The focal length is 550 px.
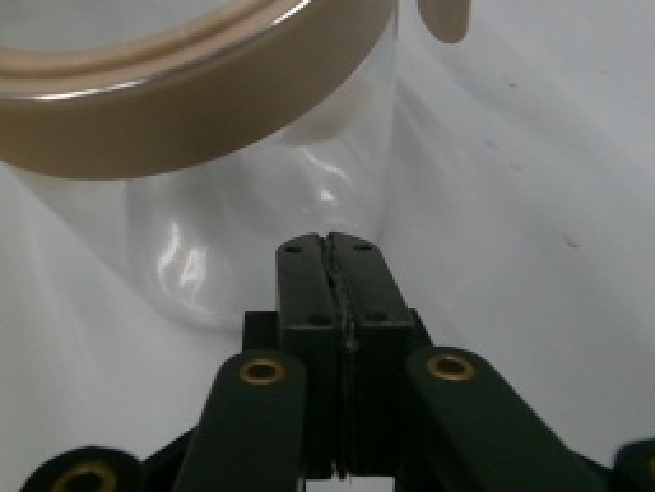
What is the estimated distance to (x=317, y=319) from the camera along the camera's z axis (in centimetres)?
8.1

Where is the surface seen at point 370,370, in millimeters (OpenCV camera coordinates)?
(6, 17, 77)

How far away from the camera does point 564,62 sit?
17.3 cm

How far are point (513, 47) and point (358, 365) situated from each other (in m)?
0.138

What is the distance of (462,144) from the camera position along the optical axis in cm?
16.4

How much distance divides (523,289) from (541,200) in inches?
1.05

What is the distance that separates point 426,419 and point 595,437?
0.268ft

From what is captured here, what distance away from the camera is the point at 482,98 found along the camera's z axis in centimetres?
17.0

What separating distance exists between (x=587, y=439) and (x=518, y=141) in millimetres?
80

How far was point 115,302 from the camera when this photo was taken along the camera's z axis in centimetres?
15.0

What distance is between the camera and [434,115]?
168 millimetres

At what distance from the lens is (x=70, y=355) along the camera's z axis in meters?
0.144

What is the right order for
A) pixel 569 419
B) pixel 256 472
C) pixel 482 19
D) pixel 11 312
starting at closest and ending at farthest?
pixel 256 472
pixel 569 419
pixel 11 312
pixel 482 19

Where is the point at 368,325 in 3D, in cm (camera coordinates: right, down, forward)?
(0.5, 1.1, 7.7)

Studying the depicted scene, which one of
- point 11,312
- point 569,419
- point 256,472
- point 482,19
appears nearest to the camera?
point 256,472

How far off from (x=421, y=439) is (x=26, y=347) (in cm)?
12.3

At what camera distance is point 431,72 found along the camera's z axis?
0.176 m

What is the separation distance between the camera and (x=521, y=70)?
173mm

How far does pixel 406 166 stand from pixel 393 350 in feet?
0.305

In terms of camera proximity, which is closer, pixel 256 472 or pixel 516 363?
pixel 256 472

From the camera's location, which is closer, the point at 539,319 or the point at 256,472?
the point at 256,472

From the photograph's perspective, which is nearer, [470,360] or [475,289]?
[470,360]

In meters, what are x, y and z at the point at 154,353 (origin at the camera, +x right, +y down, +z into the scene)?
(-0.046, 0.028, 0.143)
